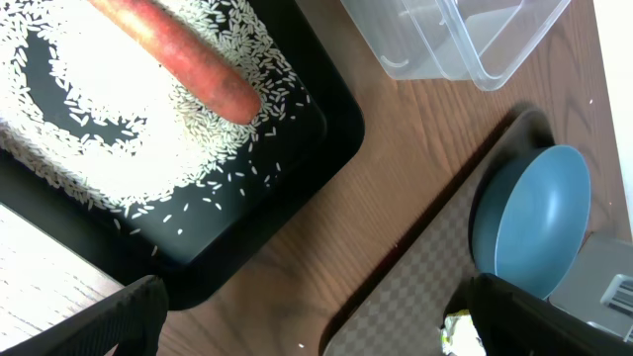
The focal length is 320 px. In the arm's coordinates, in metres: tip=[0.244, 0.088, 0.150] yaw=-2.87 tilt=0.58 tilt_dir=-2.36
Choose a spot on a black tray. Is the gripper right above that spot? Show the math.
Black tray: pixel (308, 148)
Where the gripper would land: (208, 188)
Error right in the picture ≈ 0.079 m
Error up in the picture ≈ 0.026 m
Picture right, in the arm's axes = (cos(yaw), sin(yaw)) = (cos(-2.87), sin(-2.87)) = (-0.963, -0.268)
Picture up, in the arm's axes = (-sin(yaw), cos(yaw)) = (0.268, -0.963)
Move = error right × picture right + error up × picture up = 0.079 × (-0.963, -0.268) + 0.026 × (0.268, -0.963) = (-0.069, -0.046) m
New position = tip + move = (0.244, 0.088) + (-0.069, -0.046) = (0.175, 0.042) m
Length of the move = √((-0.069)² + (-0.046)²) = 0.083 m
Lined up (within 0.02 m)? 0.083 ≥ 0.02, so no
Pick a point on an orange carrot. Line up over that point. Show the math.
Orange carrot: pixel (174, 54)
Where the gripper would land: (208, 188)
Error right in the picture ≈ -0.020 m
Error up in the picture ≈ 0.085 m
Picture right, in the arm's axes = (cos(yaw), sin(yaw)) = (cos(-2.87), sin(-2.87)) = (-0.963, -0.268)
Picture up, in the arm's axes = (-sin(yaw), cos(yaw)) = (0.268, -0.963)
Move = error right × picture right + error up × picture up = -0.020 × (-0.963, -0.268) + 0.085 × (0.268, -0.963) = (0.042, -0.076) m
New position = tip + move = (0.244, 0.088) + (0.042, -0.076) = (0.286, 0.012) m
Length of the move = √(0.042² + (-0.076)²) = 0.087 m
Already lined up (within 0.02 m)? 0.087 ≥ 0.02, so no
